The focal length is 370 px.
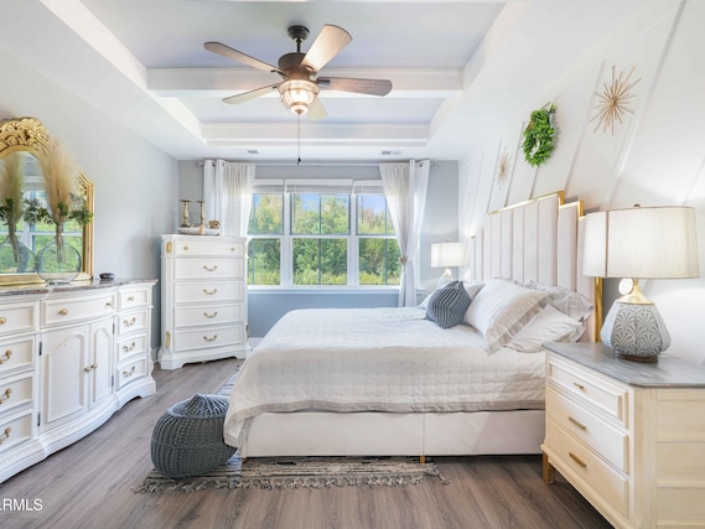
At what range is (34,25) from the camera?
6.55 ft

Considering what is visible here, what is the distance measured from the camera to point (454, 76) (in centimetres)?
284

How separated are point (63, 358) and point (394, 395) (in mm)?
2018

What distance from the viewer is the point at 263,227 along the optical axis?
191 inches

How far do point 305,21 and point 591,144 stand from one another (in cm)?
189

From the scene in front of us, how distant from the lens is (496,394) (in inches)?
81.6

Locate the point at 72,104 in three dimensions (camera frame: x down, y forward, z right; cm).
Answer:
(-125, 284, -220)

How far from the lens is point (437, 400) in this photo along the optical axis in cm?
206

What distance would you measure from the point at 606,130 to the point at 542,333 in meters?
1.22

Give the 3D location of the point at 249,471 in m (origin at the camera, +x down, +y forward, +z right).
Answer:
(1.13, 2.01, -0.56)

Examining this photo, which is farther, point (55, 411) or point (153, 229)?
point (153, 229)

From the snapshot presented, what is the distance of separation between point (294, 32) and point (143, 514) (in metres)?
2.71

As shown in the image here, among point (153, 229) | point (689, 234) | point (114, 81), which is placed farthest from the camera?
point (153, 229)

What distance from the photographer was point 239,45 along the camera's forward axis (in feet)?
8.15

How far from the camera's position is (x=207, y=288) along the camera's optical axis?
4.09 meters

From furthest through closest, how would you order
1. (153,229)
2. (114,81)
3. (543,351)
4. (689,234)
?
(153,229), (114,81), (543,351), (689,234)

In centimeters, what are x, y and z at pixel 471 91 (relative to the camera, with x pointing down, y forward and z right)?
(-130, 280, 89)

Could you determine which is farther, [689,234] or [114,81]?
[114,81]

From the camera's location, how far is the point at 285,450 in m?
2.06

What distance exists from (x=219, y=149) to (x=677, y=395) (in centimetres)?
433

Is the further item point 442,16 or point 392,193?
point 392,193

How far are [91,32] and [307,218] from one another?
298 cm

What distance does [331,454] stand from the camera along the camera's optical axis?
2.07 metres
